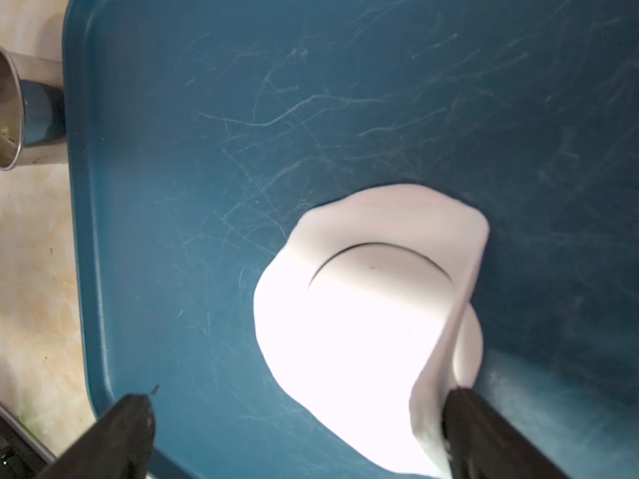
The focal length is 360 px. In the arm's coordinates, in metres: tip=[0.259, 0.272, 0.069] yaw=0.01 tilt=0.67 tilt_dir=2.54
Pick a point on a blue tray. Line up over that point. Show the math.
Blue tray: at (548, 58)
Where the gripper would land: (362, 350)
Gap right in the picture ≈ 0.051 m
Gap up in the picture ≈ 0.090 m
Picture right, in the arm's axes = (cos(yaw), sin(yaw)) = (cos(0.01), sin(0.01)) = (1.000, 0.010)
Picture up, in the arm's axes = (-sin(yaw), cos(yaw)) = (-0.010, 1.000)
Move = gap right × picture right + gap up × picture up = 0.051 × (1.000, 0.010) + 0.090 × (-0.010, 1.000) = (0.050, 0.091) m
Goal = tip + move = (0.259, 0.272) + (0.050, 0.091) = (0.309, 0.363) m
Distance to move = √(0.050² + 0.091²) = 0.104 m
Lined up already (within 0.02 m)? 0.104 ≥ 0.02, so no
